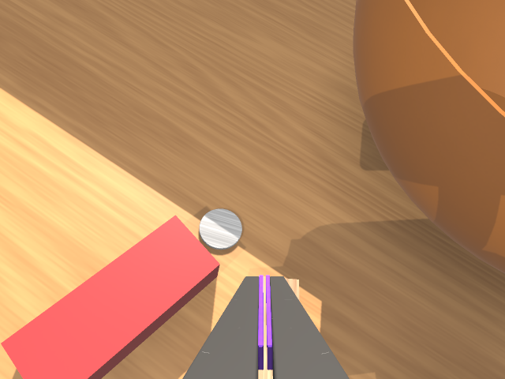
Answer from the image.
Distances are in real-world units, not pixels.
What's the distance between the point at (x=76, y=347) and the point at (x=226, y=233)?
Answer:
0.08 m
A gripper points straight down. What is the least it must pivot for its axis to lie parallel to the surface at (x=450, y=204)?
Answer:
18 deg
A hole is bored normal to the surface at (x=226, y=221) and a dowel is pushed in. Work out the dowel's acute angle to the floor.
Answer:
90 deg
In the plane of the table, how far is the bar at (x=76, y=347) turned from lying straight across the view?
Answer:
44 deg
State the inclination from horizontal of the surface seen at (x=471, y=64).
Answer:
41 deg
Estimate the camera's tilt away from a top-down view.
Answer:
30 deg
